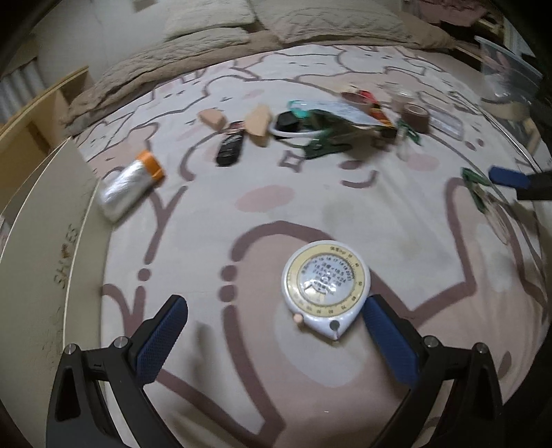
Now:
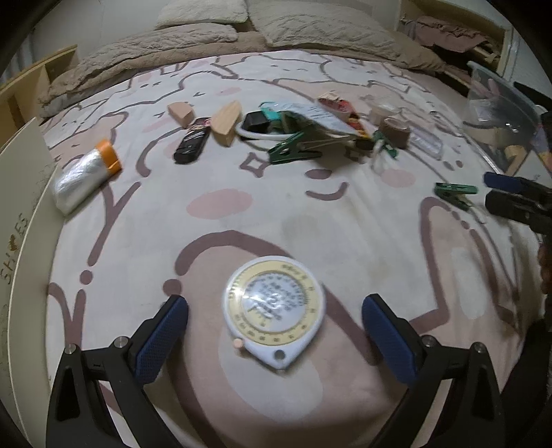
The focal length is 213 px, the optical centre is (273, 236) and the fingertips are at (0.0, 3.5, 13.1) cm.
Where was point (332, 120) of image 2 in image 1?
[357, 114]
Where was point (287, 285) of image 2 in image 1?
[336, 264]
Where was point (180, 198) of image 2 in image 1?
[227, 197]
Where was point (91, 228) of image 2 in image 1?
[143, 231]
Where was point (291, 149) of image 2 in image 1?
[323, 144]
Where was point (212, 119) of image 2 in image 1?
[245, 122]
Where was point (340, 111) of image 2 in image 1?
[362, 103]
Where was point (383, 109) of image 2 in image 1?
[402, 96]
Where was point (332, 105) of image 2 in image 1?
[354, 98]
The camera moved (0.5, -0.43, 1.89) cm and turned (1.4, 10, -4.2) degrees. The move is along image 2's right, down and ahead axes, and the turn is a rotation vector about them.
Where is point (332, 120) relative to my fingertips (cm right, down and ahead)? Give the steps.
Same point in image 1: (357, 114)
Lens distortion: too large to triangulate
Estimated depth ~ 16.5 cm
Right of the camera ~ 5.3 cm
Down from the camera ~ -10.4 cm
Offset = (right, down, depth) - fingertips = (5.3, -10.4, 16.5) - (0.0, 3.5, 13.1) = (5.3, -13.9, 3.4) cm
Would the fingertips close on that exact spot? no
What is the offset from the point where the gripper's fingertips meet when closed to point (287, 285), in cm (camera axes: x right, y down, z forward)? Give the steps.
Same point in image 1: (336, 264)
Lens distortion: small
Corrected for the turn = (336, 264) rotated by (-1.4, -10, 4.2) degrees = (295, 271)
Disparity in y = 271 - 285 = -14 px
Pixels from centre = 271 - 236 = 35 px
Depth = (focal length * move down - pixels from centre * move ahead) / disparity = (213 * (-0.43) - 35 * 1.89) / (-14) = (-91.59 - 66.15) / (-14) = -157.74 / (-14) = 11.3 cm
Right of the camera = (x - centre x) * depth / focal length = (287 - 273) * 11.3 / 213 = 0.7 cm
Down from the camera = (y - centre y) * depth / focal length = (285 - 236) * 11.3 / 213 = 2.6 cm
Offset = (right, down, depth) - fingertips = (0.7, 2.6, 11.3) - (0.0, 3.5, 13.1) = (0.7, -0.9, -1.8) cm
Would the fingertips close on that exact spot? maybe
